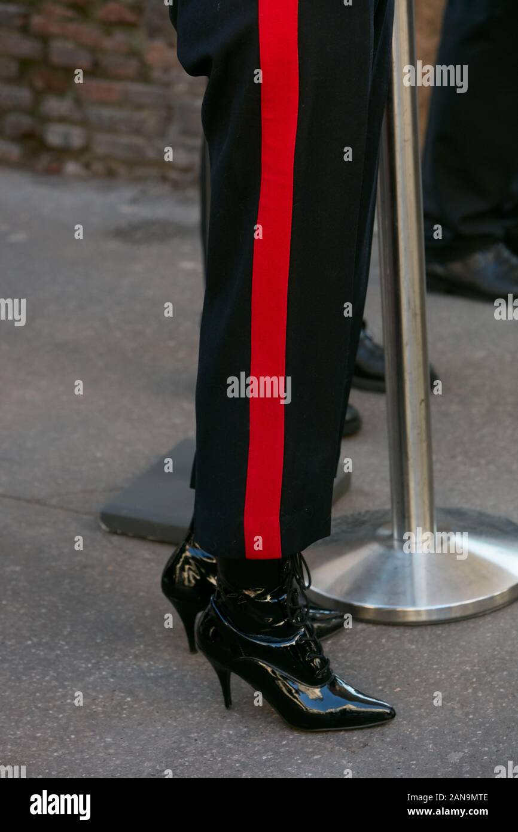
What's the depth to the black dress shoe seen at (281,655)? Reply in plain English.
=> Looking through the camera, the black dress shoe seen at (281,655) is about 6.8 ft away.
